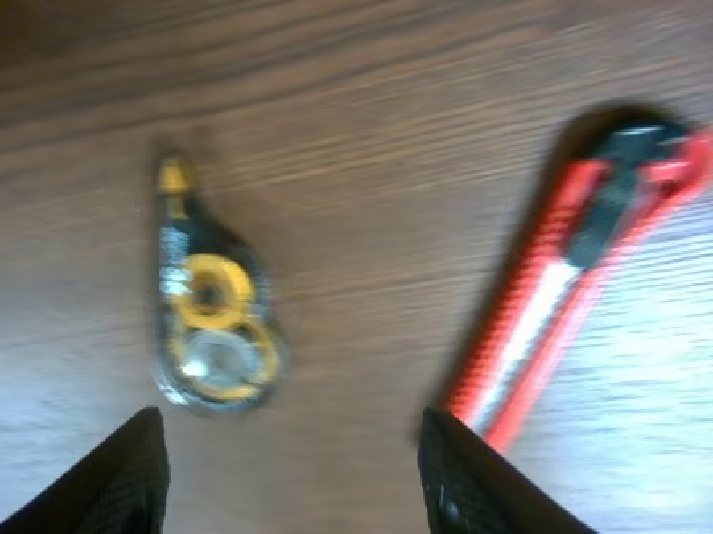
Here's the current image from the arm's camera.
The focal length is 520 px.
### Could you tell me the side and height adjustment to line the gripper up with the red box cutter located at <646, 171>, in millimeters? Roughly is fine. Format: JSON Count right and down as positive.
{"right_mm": 104, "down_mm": -26}

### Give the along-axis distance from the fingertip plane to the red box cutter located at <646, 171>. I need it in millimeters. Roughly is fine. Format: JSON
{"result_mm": 79}

